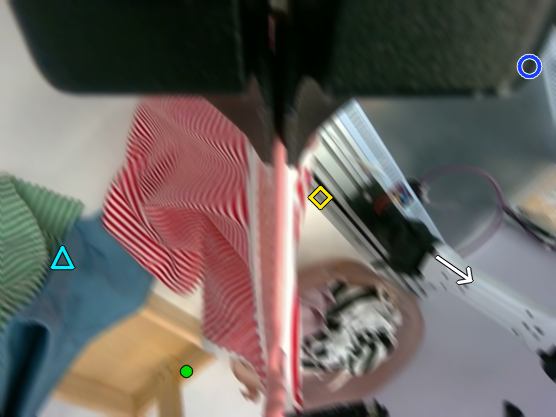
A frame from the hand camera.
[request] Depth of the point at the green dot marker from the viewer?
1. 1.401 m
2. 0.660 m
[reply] 2
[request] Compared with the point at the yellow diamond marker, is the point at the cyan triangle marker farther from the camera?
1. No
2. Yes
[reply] 1
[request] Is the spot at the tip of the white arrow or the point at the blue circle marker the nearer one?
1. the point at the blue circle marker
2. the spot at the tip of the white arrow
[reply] 1
